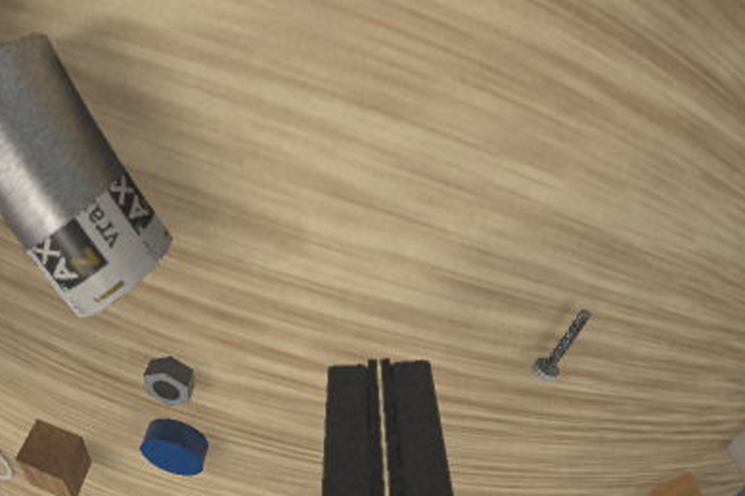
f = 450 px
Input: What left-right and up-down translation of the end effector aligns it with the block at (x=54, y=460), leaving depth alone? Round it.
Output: left: 14 centimetres and down: 9 centimetres
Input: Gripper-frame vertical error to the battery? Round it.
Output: up: 5 centimetres
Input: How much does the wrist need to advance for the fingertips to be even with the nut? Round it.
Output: 3 centimetres
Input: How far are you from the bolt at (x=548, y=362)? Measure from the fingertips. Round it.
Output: 7 centimetres
